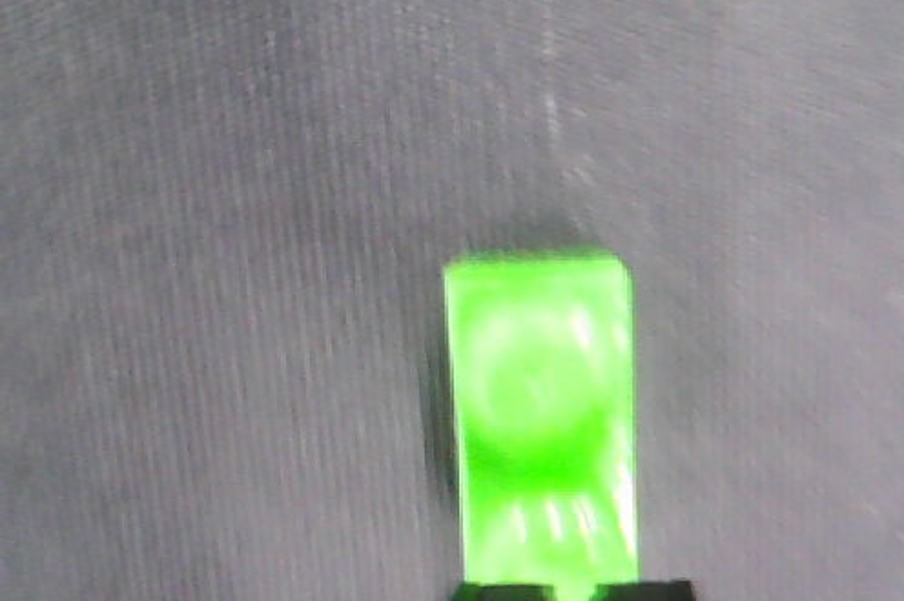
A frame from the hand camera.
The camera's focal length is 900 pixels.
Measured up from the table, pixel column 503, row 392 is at 1.3 inches.
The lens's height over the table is 7.1 inches.
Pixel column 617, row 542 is 1.5 inches above the table.
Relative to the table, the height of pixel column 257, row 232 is 0.0 inches.
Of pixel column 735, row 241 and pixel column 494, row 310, pixel column 735, row 241 is lower.
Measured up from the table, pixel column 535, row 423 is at 1.3 inches.
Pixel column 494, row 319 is 1.2 inches above the table.
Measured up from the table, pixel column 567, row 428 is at 1.3 inches.
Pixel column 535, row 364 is 1.3 inches above the table.
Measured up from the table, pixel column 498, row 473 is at 1.4 inches.
